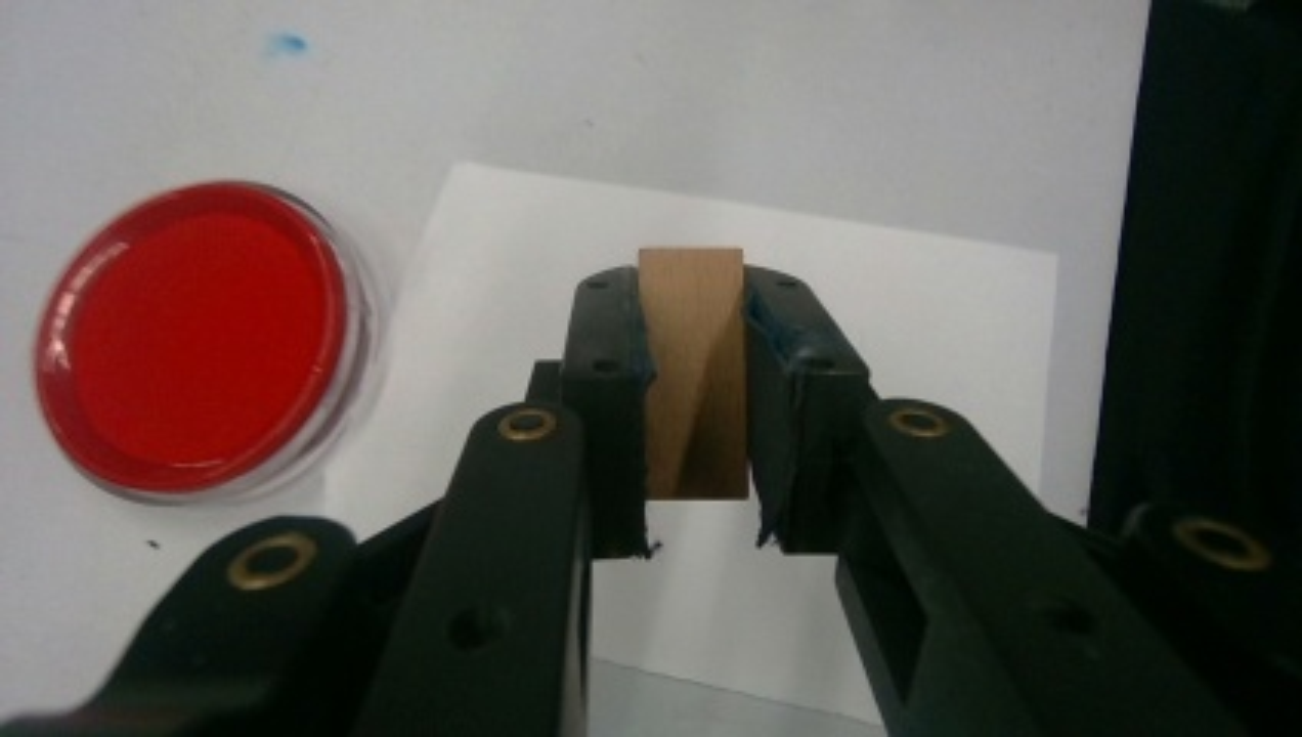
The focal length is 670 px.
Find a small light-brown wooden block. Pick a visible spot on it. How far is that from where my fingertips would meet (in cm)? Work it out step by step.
Where the fingertips would meet: at (680, 340), depth: about 10.8 cm
Small light-brown wooden block: at (689, 277), depth: about 10.1 cm
Ahead = object depth - fingertip depth = 10.1 - 10.8 = -0.7 cm
Right of the fingertips: about 0.1 cm
Down from the fingertips: about -0.9 cm
Straight-line distance = sqrt(ahead^2 + right^2 + down^2) = sqrt((-0.7)^2 + 0.1^2 + (-0.9)^2) = 1.1 cm
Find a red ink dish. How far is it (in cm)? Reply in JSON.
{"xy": [204, 333], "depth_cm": 15.7}
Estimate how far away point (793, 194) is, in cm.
16.4
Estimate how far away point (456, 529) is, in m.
0.061
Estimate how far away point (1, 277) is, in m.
0.180
